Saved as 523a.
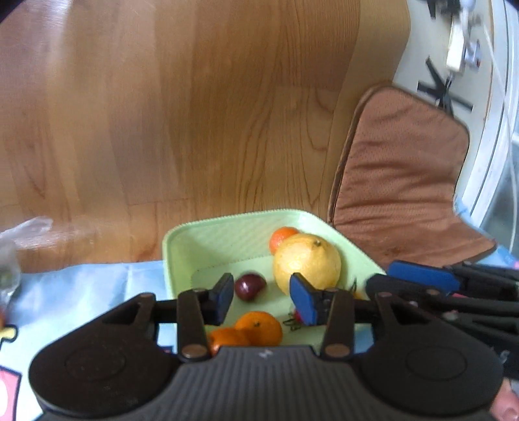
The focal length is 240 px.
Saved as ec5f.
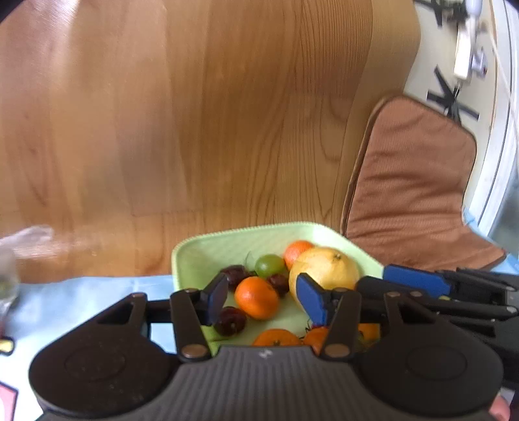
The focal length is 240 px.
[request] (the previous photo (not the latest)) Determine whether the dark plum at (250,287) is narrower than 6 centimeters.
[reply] yes
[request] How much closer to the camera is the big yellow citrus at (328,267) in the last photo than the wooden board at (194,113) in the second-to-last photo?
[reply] 4.1 centimeters
